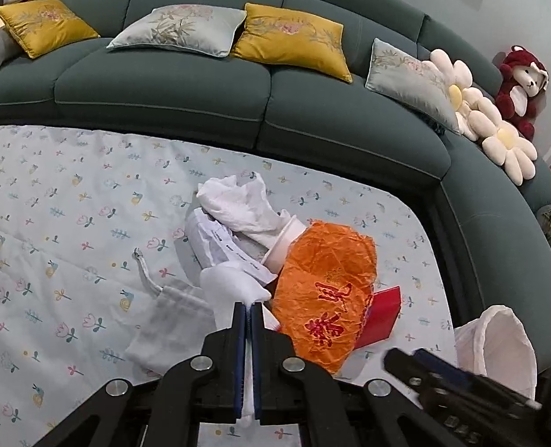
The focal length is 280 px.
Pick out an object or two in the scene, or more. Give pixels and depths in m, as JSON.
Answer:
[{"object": "grey drawstring pouch", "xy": [172, 328], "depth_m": 0.224}, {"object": "paper cup", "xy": [285, 243], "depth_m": 0.268}, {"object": "green sofa", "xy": [203, 92], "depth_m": 0.691}, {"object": "flowered tablecloth", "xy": [25, 239], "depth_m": 0.219}]

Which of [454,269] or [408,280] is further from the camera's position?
[454,269]

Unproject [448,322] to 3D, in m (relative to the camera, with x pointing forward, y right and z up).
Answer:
(0.317, 0.250, -0.135)

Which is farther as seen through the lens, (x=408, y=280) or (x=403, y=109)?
(x=403, y=109)

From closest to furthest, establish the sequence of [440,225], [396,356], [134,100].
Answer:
[396,356] → [134,100] → [440,225]

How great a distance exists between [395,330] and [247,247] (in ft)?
0.666

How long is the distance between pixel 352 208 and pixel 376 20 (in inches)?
48.81

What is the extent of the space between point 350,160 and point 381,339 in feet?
2.218

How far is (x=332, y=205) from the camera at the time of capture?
39.1cm

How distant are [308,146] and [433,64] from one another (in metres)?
0.921

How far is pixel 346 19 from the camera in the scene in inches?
39.03

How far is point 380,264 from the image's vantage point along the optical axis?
13.65 inches

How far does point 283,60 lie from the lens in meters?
0.823

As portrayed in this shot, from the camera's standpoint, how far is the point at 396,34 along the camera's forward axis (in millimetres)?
1056

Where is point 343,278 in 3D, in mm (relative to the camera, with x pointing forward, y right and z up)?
(243, 63, -50)

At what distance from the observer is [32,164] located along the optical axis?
28.6 cm

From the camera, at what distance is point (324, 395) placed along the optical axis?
0.065 meters

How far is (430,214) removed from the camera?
0.967 m
